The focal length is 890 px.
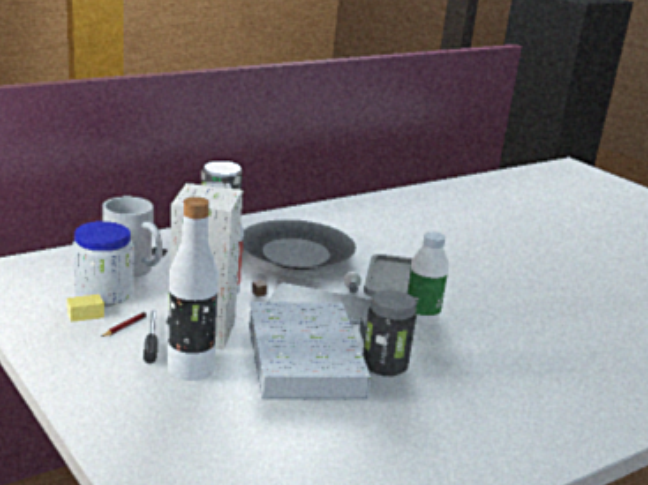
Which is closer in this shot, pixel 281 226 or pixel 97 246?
pixel 97 246

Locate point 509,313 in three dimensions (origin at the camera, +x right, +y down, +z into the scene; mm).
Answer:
(278, 107, 1368)

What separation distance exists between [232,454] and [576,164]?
4.423 feet

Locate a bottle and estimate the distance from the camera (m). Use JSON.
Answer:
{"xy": [193, 298], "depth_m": 1.064}

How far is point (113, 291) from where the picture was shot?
4.119 feet

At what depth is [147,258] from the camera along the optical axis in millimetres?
1363

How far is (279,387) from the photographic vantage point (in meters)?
1.088

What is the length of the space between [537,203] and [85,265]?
964 millimetres

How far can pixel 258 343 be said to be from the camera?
1.148m

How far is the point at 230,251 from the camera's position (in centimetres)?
113.9

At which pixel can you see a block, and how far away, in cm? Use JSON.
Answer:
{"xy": [85, 307], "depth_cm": 121.5}

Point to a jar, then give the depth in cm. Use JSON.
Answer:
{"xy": [389, 332], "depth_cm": 113.4}

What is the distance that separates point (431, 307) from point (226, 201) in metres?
0.353

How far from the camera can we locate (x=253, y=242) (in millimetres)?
1492

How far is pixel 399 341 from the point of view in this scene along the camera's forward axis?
44.90 inches

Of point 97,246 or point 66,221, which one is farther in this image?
point 66,221

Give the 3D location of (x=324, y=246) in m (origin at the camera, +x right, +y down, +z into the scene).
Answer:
(-0.001, 0.006, 1.522)

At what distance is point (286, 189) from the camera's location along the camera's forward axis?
1.941m

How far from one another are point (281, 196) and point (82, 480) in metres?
1.071
